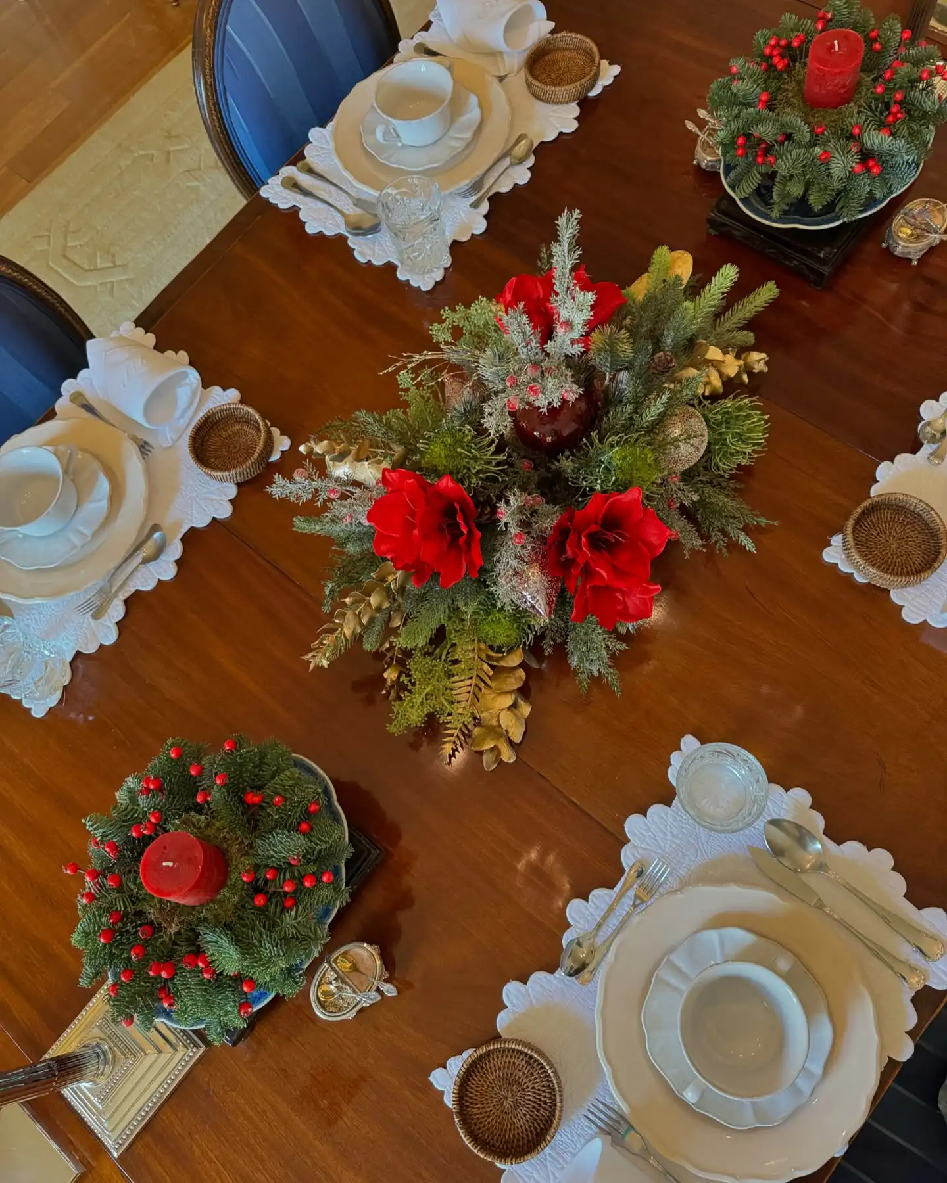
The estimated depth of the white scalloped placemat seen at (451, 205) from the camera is 5.0 feet.
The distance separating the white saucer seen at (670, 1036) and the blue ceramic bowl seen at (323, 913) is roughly 1.1 feet.
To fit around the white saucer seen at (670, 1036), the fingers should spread 0.6 feet.
